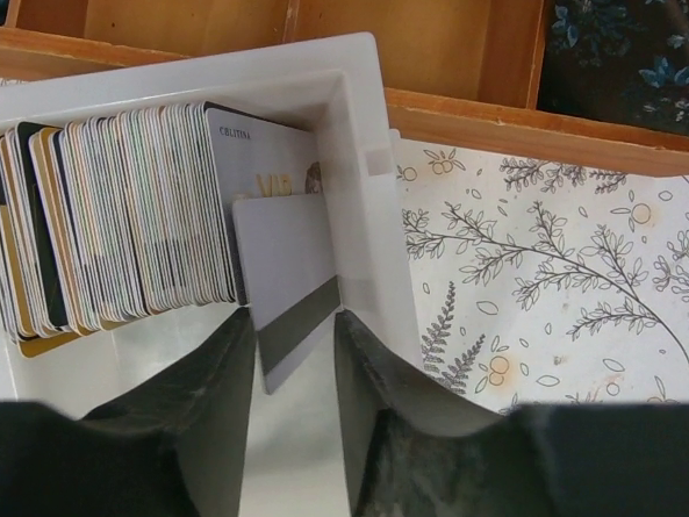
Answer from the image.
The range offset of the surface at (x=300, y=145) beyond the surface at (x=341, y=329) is 5.9 centimeters.
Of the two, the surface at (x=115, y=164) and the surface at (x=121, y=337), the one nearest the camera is the surface at (x=115, y=164).
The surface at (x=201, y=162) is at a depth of 12.8 centimeters.
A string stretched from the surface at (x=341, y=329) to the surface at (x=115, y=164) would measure 7.1 centimeters.
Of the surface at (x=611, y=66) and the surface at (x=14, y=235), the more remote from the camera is the surface at (x=611, y=66).
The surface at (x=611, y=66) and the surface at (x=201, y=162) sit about 12.5 centimeters from each other.
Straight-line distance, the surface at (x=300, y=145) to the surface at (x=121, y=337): 10.9 centimeters.
